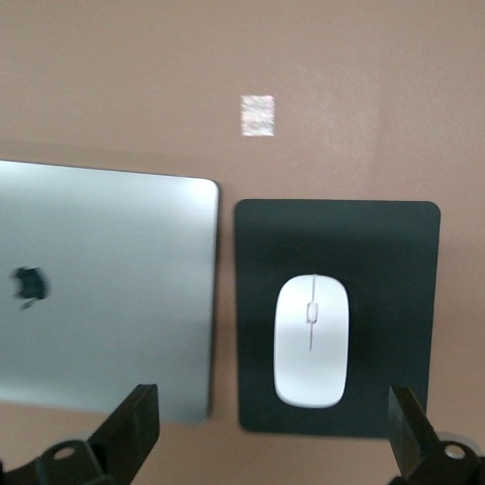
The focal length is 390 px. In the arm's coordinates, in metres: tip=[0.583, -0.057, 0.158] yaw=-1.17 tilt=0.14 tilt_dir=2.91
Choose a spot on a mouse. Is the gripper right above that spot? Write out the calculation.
Mouse: pixel (312, 308)
Going straight down, the gripper lands at: (302, 285)
Offset right in the image ≈ 0.009 m
Offset up in the image ≈ -0.018 m
Image right, in the arm's axes = (cos(yaw), sin(yaw)) = (cos(-1.17), sin(-1.17)) = (0.390, -0.921)
Image up, in the arm's axes = (-sin(yaw), cos(yaw)) = (0.921, 0.390)
Move = offset right * image right + offset up * image up = 0.009 * (0.390, -0.921) + (-0.018) * (0.921, 0.390) = (-0.013, -0.015) m
Target = tip + move = (0.583, -0.057) + (-0.013, -0.015) = (0.570, -0.072) m
Distance to move = sqrt((-0.013)^2 + (-0.015)^2) = 0.01985 m
Lined up (within 0.02 m)? 0.01985 < 0.02, so yes
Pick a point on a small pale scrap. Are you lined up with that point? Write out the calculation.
Small pale scrap: pixel (257, 118)
Going straight down, the gripper lands at: (302, 285)
Offset right in the image ≈ -0.032 m
Offset up in the image ≈ 0.131 m
Image right, in the arm's axes = (cos(yaw), sin(yaw)) = (cos(-1.17), sin(-1.17)) = (0.390, -0.921)
Image up, in the arm's axes = (-sin(yaw), cos(yaw)) = (0.921, 0.390)
Move = offset right * image right + offset up * image up = -0.032 * (0.390, -0.921) + 0.131 * (0.921, 0.390) = (0.108, 0.081) m
Target = tip + move = (0.583, -0.057) + (0.108, 0.081) = (0.691, 0.024) m
Distance to move = sqrt(0.108^2 + 0.081^2) = 0.135 m
Lined up (within 0.02 m)? 0.135 >= 0.02, so no
